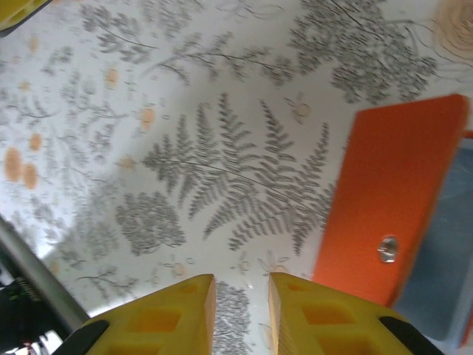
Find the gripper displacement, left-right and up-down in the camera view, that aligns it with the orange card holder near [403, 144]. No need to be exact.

right: 7 cm, up: 3 cm

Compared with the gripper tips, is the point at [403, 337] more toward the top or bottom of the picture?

bottom

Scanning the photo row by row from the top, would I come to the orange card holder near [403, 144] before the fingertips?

yes

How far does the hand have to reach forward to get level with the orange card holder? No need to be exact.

~5 cm

